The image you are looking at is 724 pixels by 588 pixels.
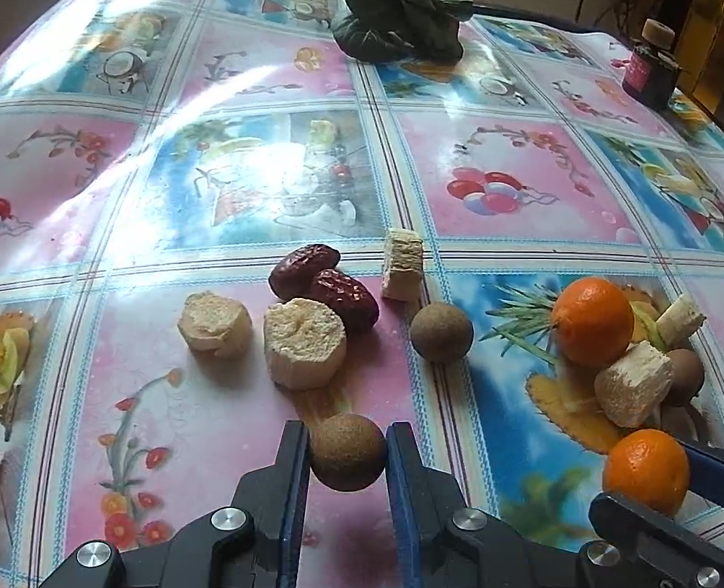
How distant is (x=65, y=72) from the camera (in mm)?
248

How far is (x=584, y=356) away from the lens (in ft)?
0.502

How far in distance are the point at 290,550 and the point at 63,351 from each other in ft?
0.466

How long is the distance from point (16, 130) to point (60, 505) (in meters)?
0.247

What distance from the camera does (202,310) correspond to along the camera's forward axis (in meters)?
0.156

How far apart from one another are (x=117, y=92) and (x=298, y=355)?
0.253 meters

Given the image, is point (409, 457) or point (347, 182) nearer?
point (409, 457)

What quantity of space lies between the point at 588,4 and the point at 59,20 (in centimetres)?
144.6

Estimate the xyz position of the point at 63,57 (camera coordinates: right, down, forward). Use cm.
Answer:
(-22.8, -19.2, 25.3)

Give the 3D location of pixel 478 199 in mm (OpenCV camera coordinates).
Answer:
(61, -50, 225)

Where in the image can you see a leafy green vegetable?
[398, 9]

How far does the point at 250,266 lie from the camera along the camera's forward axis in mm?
188

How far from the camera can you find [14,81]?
23.2 centimetres

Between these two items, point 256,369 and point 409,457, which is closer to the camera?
point 409,457

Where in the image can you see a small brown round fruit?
[349,454]

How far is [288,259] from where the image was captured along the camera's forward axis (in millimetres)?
171

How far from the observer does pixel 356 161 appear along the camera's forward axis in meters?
0.238

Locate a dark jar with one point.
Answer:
[650,64]

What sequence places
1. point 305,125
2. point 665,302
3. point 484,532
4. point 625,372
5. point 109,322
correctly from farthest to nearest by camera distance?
1. point 305,125
2. point 665,302
3. point 109,322
4. point 625,372
5. point 484,532

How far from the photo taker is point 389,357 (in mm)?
164
